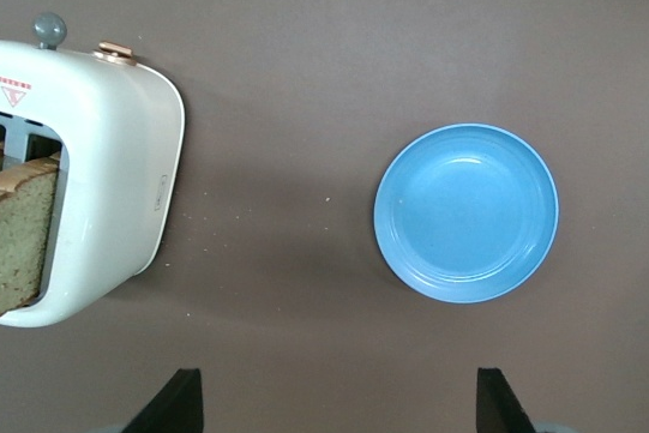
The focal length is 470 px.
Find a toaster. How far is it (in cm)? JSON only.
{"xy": [98, 107], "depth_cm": 34.7}
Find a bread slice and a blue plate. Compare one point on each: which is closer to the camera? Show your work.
Bread slice: at (19, 193), depth ≈ 31.5 cm
Blue plate: at (467, 202), depth ≈ 51.9 cm
Comparison: 31.5 < 51.9
Closer: bread slice
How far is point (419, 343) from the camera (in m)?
0.558
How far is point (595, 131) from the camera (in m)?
0.512
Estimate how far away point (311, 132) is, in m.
0.507
